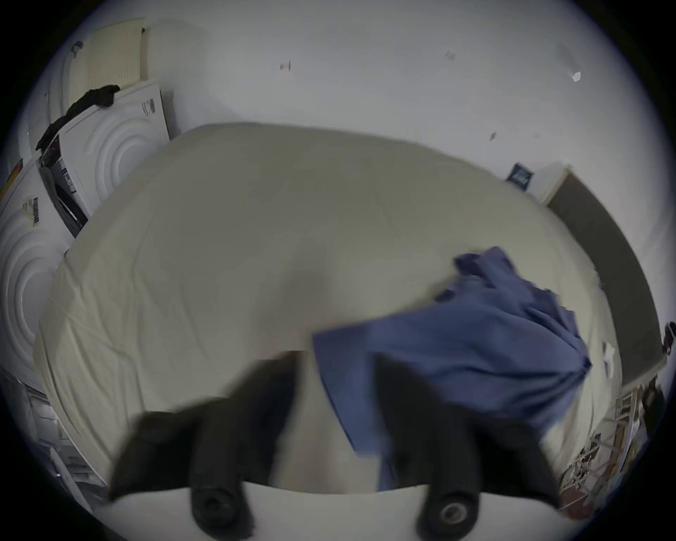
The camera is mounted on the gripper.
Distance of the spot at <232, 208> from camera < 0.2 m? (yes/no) No
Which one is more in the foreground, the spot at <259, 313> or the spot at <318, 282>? The spot at <259, 313>
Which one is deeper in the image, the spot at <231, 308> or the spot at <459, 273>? The spot at <459, 273>
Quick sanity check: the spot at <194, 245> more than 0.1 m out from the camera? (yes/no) Yes
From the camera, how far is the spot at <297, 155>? Approx. 0.432 m
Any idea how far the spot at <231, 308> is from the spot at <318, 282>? Approx. 0.102 m
